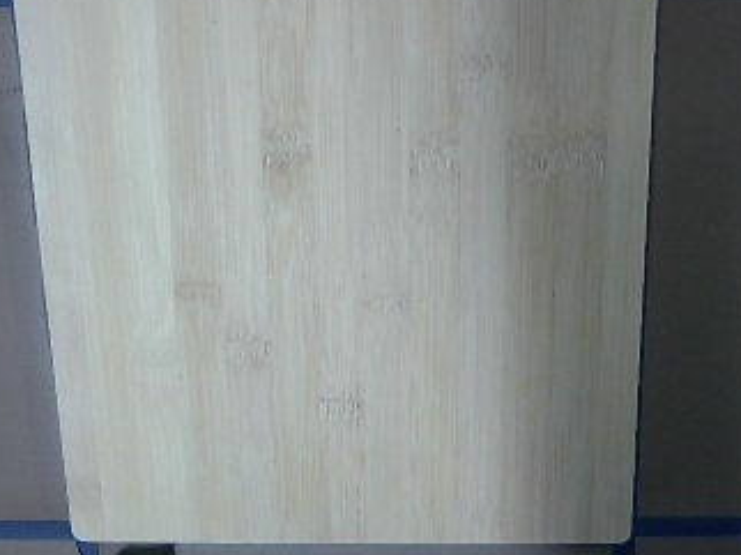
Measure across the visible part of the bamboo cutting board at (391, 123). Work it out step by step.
Physical span ≈ 23.8 cm
Opposite edges: (28, 123), (650, 123)
Span in pixels = 650 − 28 = 622 px
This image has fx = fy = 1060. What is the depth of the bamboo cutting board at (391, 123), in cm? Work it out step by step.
Distance from the camera = focal length × physical span / span in pixels = 1060 × 23.8 / 622 = 40.6 cm
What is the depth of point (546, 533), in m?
0.456
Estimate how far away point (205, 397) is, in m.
0.440
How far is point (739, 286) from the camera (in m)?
0.433
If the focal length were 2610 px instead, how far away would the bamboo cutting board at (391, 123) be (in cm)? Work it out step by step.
Distance from the camera = focal length × physical span / span in pixels = 2610 × 23.8 / 622 = 99.9 cm
